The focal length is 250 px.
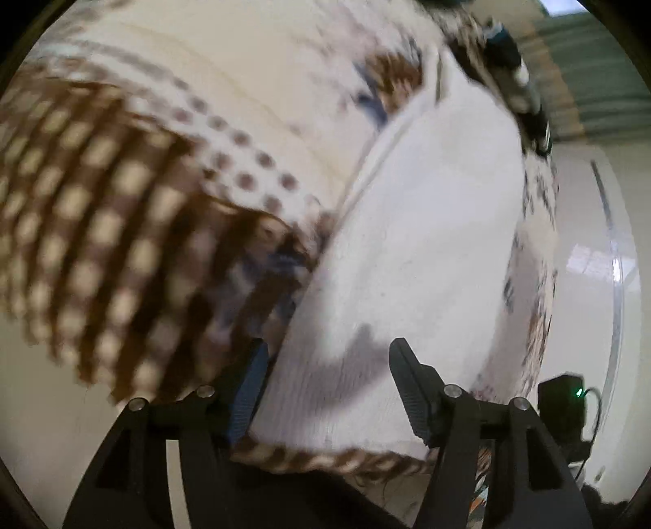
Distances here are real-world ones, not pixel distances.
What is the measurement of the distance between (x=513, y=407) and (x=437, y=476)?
0.140 feet

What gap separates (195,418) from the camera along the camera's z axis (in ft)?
0.189

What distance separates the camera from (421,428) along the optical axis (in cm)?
7.0

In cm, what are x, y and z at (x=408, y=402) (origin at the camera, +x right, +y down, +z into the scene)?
(3.4, 5.2, 8.8)

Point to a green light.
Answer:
(579,392)

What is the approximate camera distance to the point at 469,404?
62 mm

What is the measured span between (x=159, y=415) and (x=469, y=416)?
0.317ft

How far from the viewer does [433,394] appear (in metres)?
0.075

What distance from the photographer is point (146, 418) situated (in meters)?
0.053

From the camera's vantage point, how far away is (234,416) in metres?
0.066

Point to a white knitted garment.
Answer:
(427, 227)

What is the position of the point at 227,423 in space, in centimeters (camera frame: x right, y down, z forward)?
(-2.9, 4.4, 5.9)

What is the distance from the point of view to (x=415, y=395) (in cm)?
8.3

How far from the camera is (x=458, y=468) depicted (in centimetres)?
3.9

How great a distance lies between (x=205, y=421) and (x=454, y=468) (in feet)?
0.223
